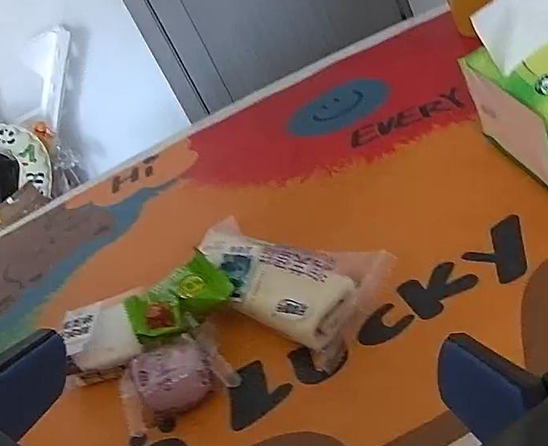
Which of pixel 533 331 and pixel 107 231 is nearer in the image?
pixel 533 331

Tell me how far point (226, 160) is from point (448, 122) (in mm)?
201

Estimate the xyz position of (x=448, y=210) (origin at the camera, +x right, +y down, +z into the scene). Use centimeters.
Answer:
(10.0, -0.6, 33.5)

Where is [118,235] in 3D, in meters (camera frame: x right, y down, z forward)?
(-0.132, 0.011, 0.501)

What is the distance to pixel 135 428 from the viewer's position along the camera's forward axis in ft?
0.986

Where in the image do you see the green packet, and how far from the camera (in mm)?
(179, 298), 320 mm

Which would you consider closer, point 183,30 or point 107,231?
point 107,231

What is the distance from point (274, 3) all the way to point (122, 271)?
5.446ft

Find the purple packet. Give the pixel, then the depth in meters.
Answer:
(171, 374), 0.286 meters

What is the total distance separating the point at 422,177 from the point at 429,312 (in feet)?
0.391

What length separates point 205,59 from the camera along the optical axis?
1962 mm

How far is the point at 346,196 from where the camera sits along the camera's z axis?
395 millimetres

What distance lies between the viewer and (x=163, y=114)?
2017 mm

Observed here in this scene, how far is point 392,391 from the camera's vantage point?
0.832 feet

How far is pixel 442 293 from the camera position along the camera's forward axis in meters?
0.288

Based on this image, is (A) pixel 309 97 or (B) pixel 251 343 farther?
(A) pixel 309 97

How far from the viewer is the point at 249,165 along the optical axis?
496mm

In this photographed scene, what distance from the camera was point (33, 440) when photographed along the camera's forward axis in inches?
12.83

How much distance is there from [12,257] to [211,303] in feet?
1.118
